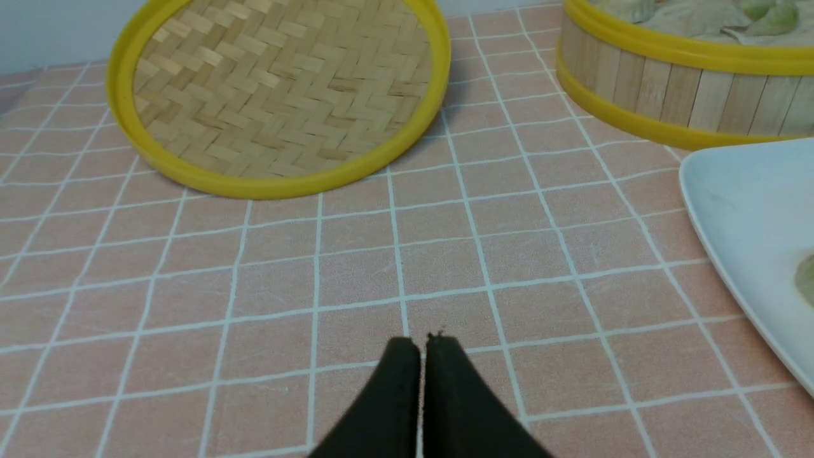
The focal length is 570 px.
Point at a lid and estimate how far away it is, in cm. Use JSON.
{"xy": [279, 95], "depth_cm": 46.0}
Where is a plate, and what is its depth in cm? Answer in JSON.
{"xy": [738, 209], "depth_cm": 33.4}
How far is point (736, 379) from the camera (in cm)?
26.1
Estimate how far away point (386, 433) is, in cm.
7.9
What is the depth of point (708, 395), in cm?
25.6
